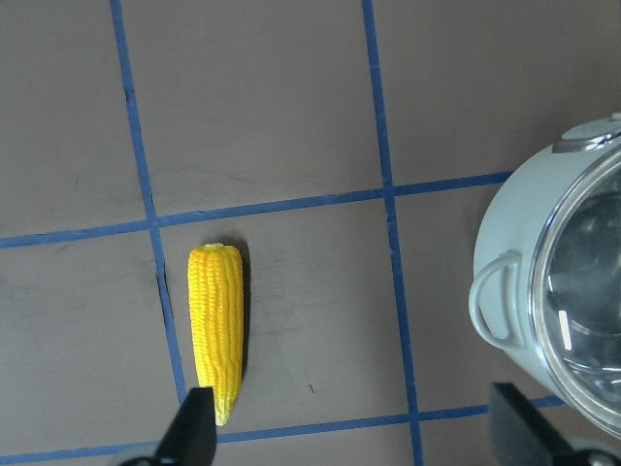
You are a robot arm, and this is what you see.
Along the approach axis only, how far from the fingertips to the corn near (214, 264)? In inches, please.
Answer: approximately 10.1 in
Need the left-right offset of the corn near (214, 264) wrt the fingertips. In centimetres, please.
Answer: left 10.4 cm
